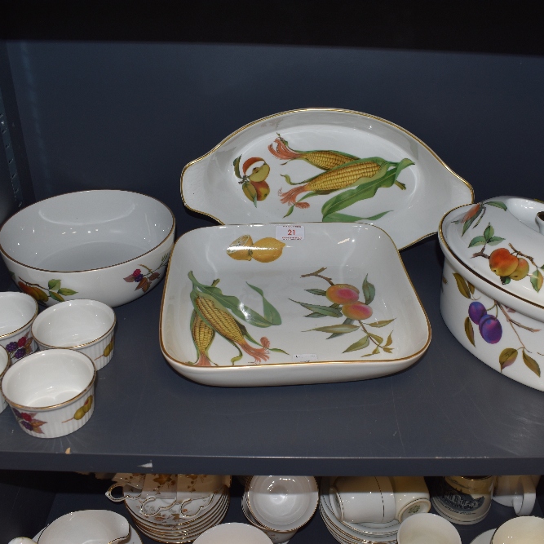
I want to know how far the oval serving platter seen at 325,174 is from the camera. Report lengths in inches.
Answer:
About 39.4in from the camera.
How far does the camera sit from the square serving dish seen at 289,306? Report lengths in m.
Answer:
Roughly 0.940m.
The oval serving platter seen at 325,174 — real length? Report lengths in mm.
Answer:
I'd put the oval serving platter seen at 325,174 at 325mm.
